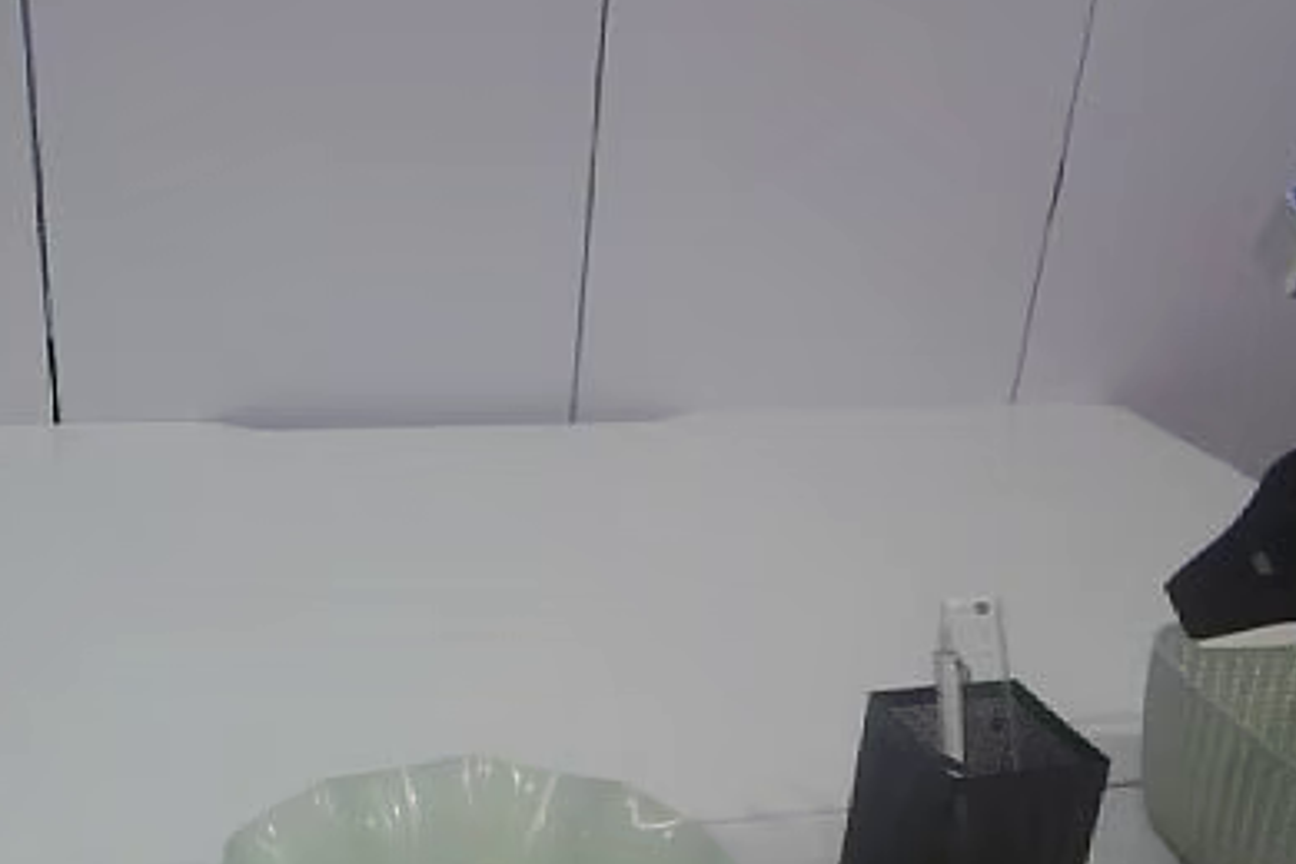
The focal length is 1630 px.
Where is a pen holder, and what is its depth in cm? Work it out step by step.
Pixel: (965, 852)
Opposite edges: (853, 812), (1085, 859)
Size in the image = sqrt((1085 - 853)^2 + (859 - 812)^2) = 237 px
Real size: about 9.4 cm
Distance from the camera = focal length * real size / size in the image = 1630 * 9.4 / 237 = 64.6 cm
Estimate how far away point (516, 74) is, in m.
1.190
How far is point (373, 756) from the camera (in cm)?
82.8
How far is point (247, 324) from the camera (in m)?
1.228
